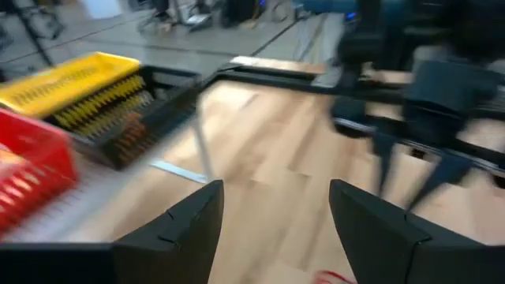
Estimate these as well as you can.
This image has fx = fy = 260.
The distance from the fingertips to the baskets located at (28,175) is 24 cm.
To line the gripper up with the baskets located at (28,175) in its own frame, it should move 21 cm left and 5 cm down.
